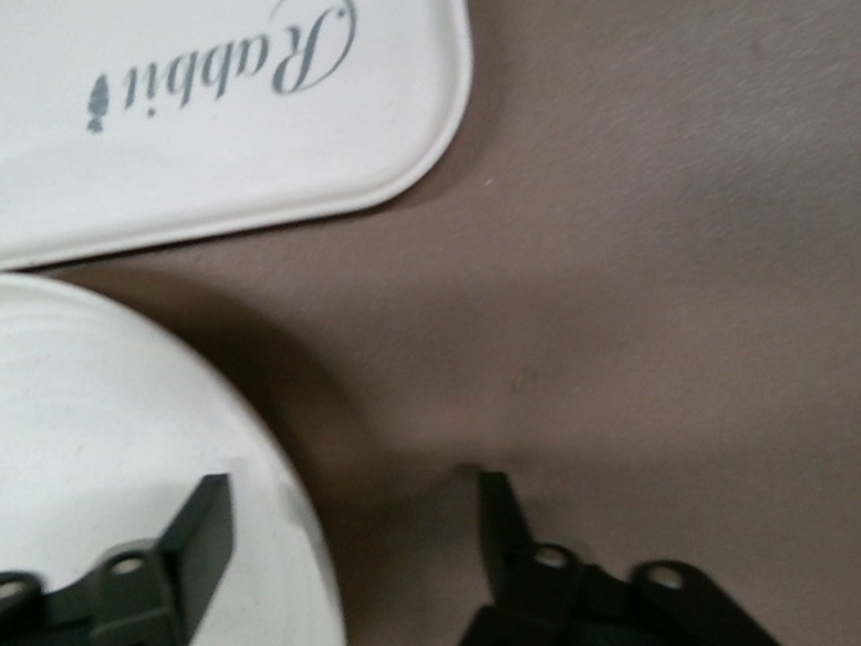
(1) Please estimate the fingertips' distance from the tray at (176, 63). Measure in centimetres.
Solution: 13.0 centimetres from the fingertips.
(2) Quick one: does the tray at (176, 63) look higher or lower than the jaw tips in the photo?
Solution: In the photo, the tray at (176, 63) appears higher than the jaw tips.
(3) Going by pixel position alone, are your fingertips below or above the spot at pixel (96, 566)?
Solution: In the frame, the fingertips are above the spot at pixel (96, 566).
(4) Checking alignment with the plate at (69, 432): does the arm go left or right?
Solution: Left for the plate at (69, 432).
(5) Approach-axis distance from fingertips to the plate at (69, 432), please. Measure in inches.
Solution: 0.4 inches forward.
